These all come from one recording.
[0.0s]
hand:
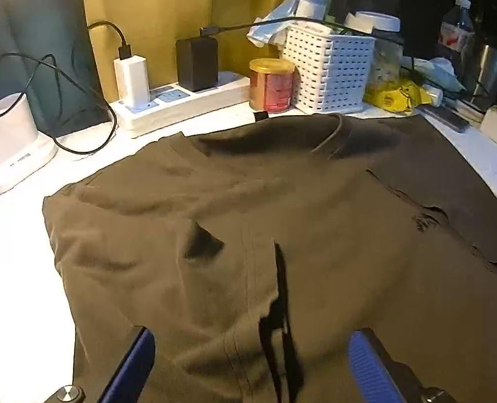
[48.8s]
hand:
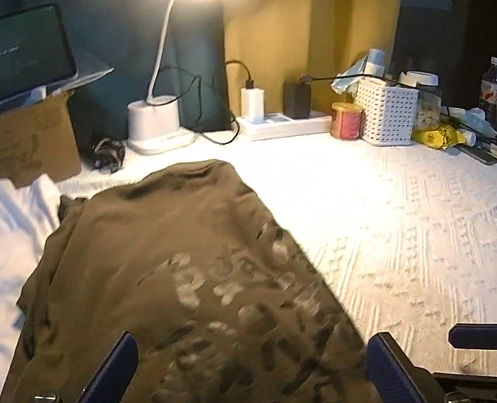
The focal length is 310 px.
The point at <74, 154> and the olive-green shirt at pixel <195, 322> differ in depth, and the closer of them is the olive-green shirt at pixel <195, 322>.
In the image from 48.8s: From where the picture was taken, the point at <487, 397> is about 9 cm away.
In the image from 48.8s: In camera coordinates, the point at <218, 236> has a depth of 28 cm.
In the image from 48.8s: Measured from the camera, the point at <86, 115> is 48 cm away.
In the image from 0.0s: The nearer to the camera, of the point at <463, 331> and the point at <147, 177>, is the point at <463, 331>.
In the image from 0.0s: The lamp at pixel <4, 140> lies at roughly 27 cm from the camera.
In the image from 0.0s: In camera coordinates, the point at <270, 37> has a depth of 36 cm.
